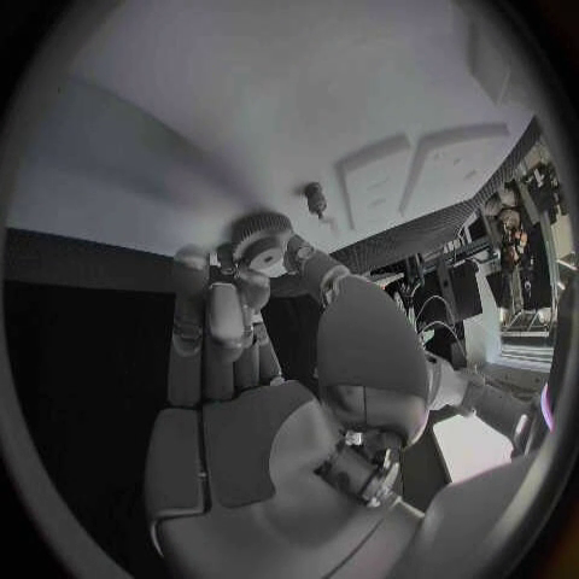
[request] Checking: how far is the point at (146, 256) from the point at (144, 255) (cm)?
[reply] About 0.4 cm
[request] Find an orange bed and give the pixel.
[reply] Not in this picture
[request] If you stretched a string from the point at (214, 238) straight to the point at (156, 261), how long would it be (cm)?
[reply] About 7.1 cm
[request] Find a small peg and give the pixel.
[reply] (316, 197)
